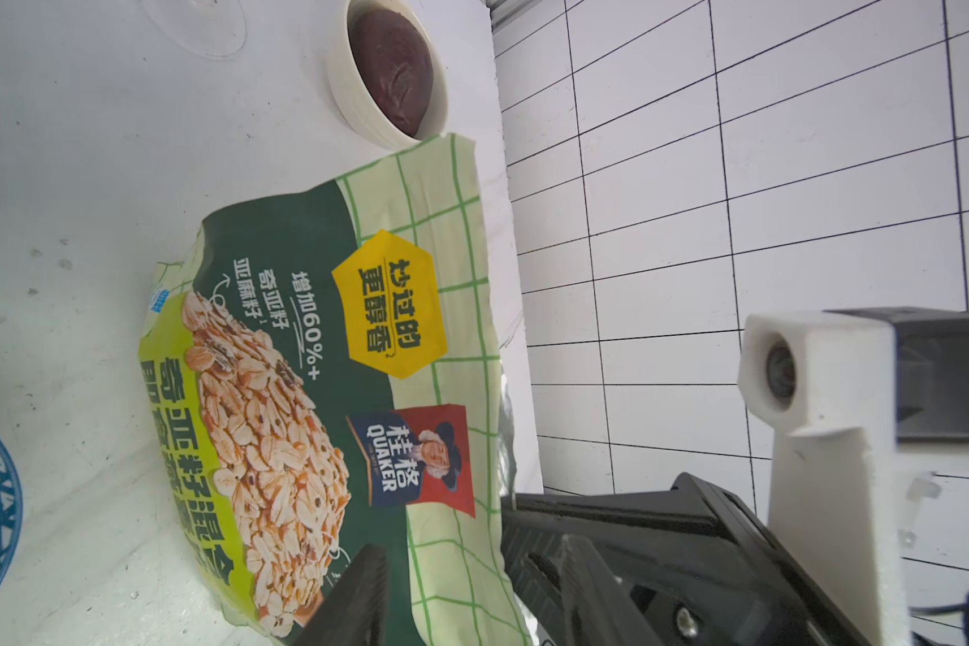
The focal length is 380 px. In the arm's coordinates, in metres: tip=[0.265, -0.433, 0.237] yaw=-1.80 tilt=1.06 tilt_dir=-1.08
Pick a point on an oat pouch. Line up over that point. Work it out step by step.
Oat pouch: at (323, 368)
Spot straight below the gripper: (242, 488)
Gap right in the image ≈ 0.007 m
Gap up in the image ≈ 0.047 m
Image right, in the arm's axes = (cos(yaw), sin(yaw)) = (cos(-1.80), sin(-1.80)) = (-0.227, -0.974)
Image up, in the arm's axes = (-sin(yaw), cos(yaw)) = (0.974, -0.227)
Move = gap right · image right + gap up · image up = 0.007 · (-0.227, -0.974) + 0.047 · (0.974, -0.227) = (0.044, -0.017) m
Target = tip + move = (0.265, -0.433) + (0.044, -0.017) = (0.309, -0.450) m
Distance to move = √(0.044² + (-0.017)²) = 0.047 m
Lined up before moving (within 0.02 m)? 0.047 ≥ 0.02, so no
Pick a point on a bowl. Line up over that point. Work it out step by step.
Bowl: at (368, 121)
Spot straight below the gripper: (242, 488)
Gap right in the image ≈ 0.094 m
Gap up in the image ≈ 0.234 m
Image right, in the arm's axes = (cos(yaw), sin(yaw)) = (cos(-1.80), sin(-1.80)) = (-0.227, -0.974)
Image up, in the arm's axes = (-sin(yaw), cos(yaw)) = (0.974, -0.227)
Move = gap right · image right + gap up · image up = 0.094 · (-0.227, -0.974) + 0.234 · (0.974, -0.227) = (0.207, -0.145) m
Target = tip + move = (0.265, -0.433) + (0.207, -0.145) = (0.472, -0.578) m
Distance to move = √(0.207² + (-0.145)²) = 0.253 m
Lined up before moving (within 0.02 m)? 0.253 ≥ 0.02, so no
